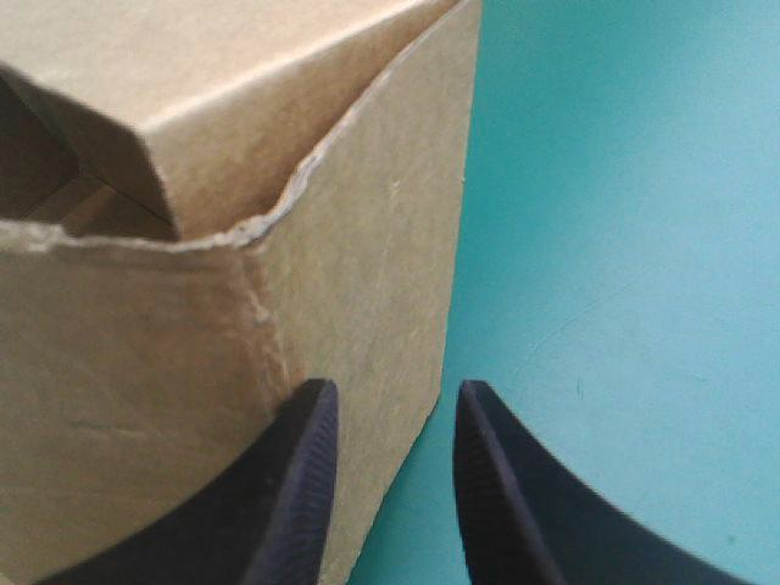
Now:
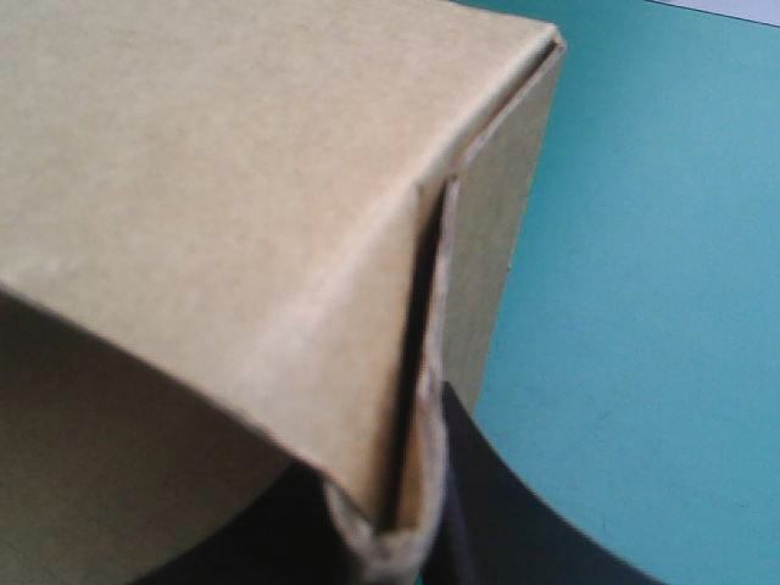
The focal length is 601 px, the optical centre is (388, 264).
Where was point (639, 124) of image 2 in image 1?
[641, 39]
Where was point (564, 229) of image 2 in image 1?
[556, 137]
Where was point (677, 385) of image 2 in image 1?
[638, 271]
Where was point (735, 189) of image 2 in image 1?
[723, 99]
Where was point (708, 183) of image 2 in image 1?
[698, 93]
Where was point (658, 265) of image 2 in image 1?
[639, 168]
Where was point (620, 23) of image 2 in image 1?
out of view
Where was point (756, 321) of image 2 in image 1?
[721, 217]
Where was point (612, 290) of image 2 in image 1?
[592, 191]
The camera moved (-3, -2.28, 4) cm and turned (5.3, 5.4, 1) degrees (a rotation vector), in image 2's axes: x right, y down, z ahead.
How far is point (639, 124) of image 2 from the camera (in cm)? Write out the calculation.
In image 1: (641, 39)
Lens distortion: small
Without the rotation = (641, 39) rotated by (-5.3, -5.4, -1) degrees = (567, 103)
Shift in x = 567 − 639 = -72 px
Pixels from centre = 567 − 388 = 179 px
Depth = (focal length × move right − pixels from centre × move ahead) / shift = (601 × (-3) − 179 × 4) / (-72) = (-1803 − 716) / (-72) = -2519 / (-72) = 35.0 cm
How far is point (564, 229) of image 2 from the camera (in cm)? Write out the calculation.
In image 1: (556, 137)
Lens distortion: small
Without the rotation = (556, 137) rotated by (-5.3, -5.4, -1) degrees = (493, 194)
Shift in x = 493 − 564 = -71 px
Pixels from centre = 493 − 388 = 105 px
Depth = (focal length × move right − pixels from centre × move ahead) / shift = (601 × (-3) − 105 × 4) / (-71) = (-1803 − 420) / (-71) = -2223 / (-71) = 31.3 cm
